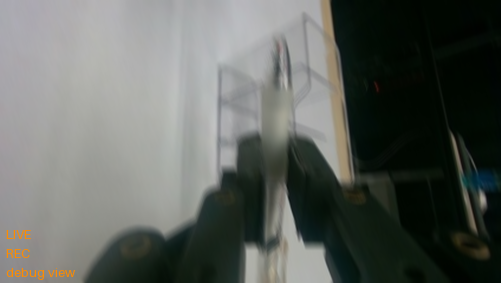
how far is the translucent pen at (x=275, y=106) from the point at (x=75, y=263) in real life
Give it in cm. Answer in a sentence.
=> Going straight from the point at (x=75, y=263) to the translucent pen at (x=275, y=106) covers 14.8 cm.
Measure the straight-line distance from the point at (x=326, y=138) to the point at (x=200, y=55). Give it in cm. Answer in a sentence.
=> The straight-line distance between the point at (x=326, y=138) and the point at (x=200, y=55) is 24.5 cm.
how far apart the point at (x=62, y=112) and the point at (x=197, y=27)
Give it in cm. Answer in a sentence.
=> Between the point at (x=62, y=112) and the point at (x=197, y=27), the distance is 14.8 cm.
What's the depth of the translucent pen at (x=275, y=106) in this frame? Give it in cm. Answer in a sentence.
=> The translucent pen at (x=275, y=106) has a depth from the camera of 9.0 cm.
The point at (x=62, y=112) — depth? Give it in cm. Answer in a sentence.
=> The camera sees the point at (x=62, y=112) at a depth of 15.6 cm.
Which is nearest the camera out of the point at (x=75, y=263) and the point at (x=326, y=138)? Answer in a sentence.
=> Of the point at (x=75, y=263) and the point at (x=326, y=138), the lower depth value goes to the point at (x=75, y=263).
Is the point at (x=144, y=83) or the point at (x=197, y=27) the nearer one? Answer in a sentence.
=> Of the point at (x=144, y=83) and the point at (x=197, y=27), the camera is closer to the point at (x=144, y=83).
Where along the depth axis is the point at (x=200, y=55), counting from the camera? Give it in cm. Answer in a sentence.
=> In this image, the depth of the point at (x=200, y=55) is roughly 24.6 cm.
